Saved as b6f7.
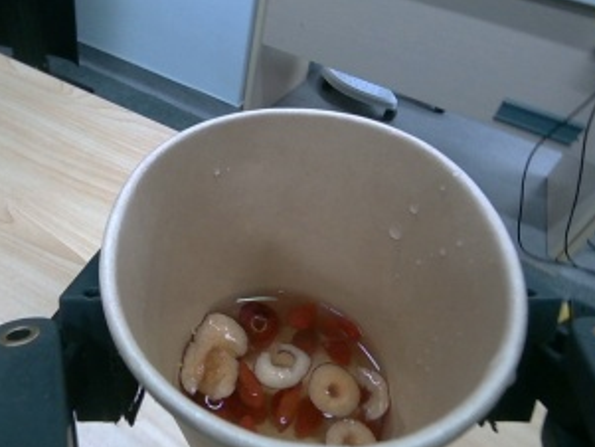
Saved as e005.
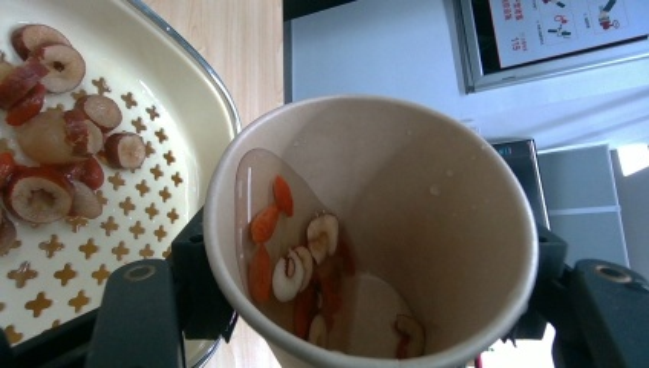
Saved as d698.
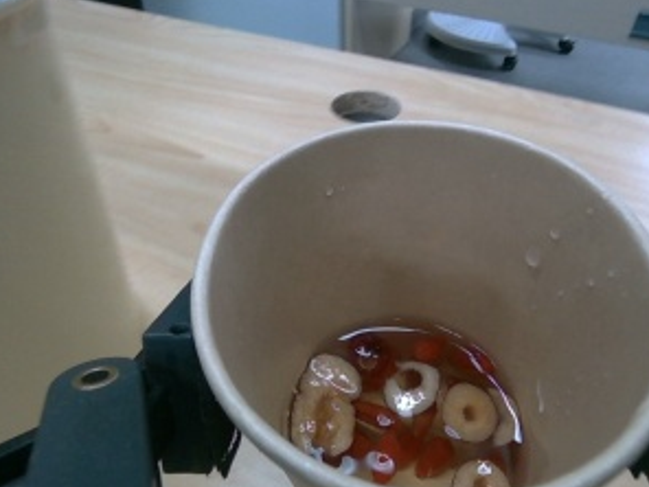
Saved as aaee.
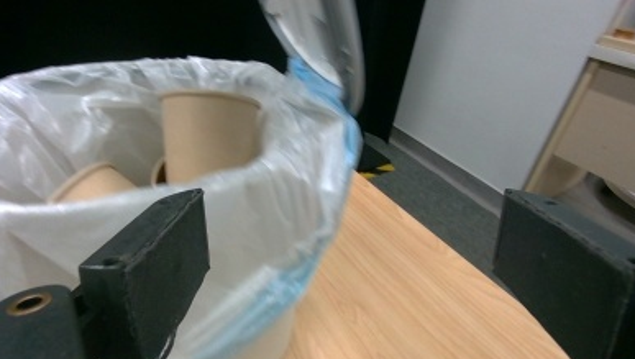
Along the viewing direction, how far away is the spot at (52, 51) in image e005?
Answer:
In camera coordinates, the spot at (52, 51) in image e005 has a depth of 11.0 cm.
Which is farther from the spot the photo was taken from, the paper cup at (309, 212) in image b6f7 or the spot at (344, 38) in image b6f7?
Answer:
Between the paper cup at (309, 212) in image b6f7 and the spot at (344, 38) in image b6f7, the more distant from the lens is the spot at (344, 38) in image b6f7.
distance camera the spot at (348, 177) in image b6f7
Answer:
Measured from the camera, the spot at (348, 177) in image b6f7 is 10.4 cm away.
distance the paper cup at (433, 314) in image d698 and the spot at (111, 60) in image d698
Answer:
The direct distance between the paper cup at (433, 314) in image d698 and the spot at (111, 60) in image d698 works out to 37.4 cm.
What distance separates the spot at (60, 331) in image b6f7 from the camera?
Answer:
The depth at the spot at (60, 331) in image b6f7 is 6.5 cm.
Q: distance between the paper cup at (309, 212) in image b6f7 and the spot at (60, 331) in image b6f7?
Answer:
Measured in 3D, the distance from the paper cup at (309, 212) in image b6f7 to the spot at (60, 331) in image b6f7 is 6.8 cm.
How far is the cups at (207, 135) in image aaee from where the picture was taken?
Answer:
The distance between the camera and the cups at (207, 135) in image aaee comes out to 23.5 cm.
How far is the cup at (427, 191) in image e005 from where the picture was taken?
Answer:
Measured from the camera, the cup at (427, 191) in image e005 is 10.2 cm away.
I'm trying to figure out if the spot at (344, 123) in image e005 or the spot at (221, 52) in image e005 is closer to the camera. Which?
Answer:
Of the spot at (344, 123) in image e005 and the spot at (221, 52) in image e005, the lower depth value goes to the spot at (344, 123) in image e005.
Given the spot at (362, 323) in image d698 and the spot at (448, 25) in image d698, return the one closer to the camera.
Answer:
Checking the spot at (362, 323) in image d698 against the spot at (448, 25) in image d698, the one with less depth is the spot at (362, 323) in image d698.
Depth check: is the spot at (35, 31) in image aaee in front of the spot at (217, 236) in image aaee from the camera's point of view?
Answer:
no
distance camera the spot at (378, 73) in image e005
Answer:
The camera sees the spot at (378, 73) in image e005 at a depth of 155.9 cm.
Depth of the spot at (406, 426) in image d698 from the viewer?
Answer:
From where the picture was taken, the spot at (406, 426) in image d698 is about 10.5 cm away.
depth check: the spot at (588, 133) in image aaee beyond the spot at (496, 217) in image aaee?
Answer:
no
